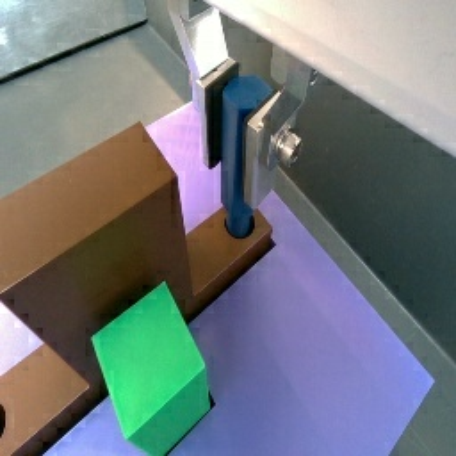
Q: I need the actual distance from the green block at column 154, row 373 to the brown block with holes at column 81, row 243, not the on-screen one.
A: About 4.1 cm.
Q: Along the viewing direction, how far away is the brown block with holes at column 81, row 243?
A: It's about 8.3 cm away.
